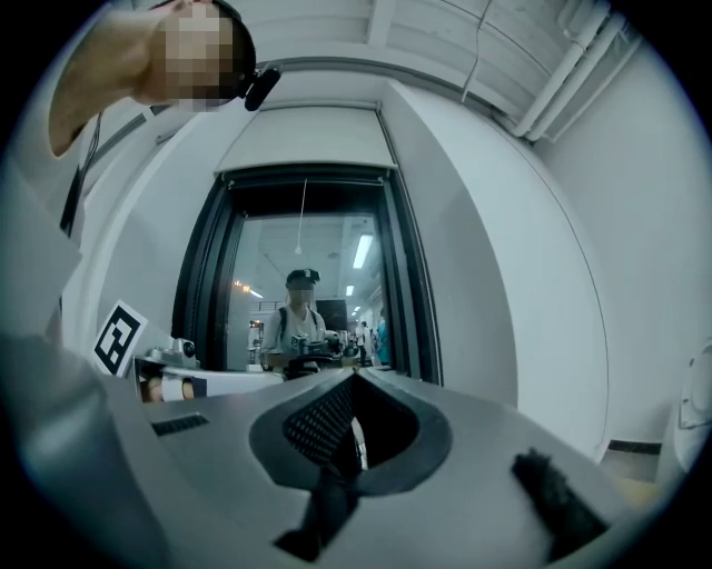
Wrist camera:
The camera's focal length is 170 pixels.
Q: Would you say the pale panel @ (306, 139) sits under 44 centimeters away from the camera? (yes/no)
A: no
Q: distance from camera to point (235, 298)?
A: 61.5 centimeters
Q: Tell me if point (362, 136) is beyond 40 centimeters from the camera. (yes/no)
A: yes
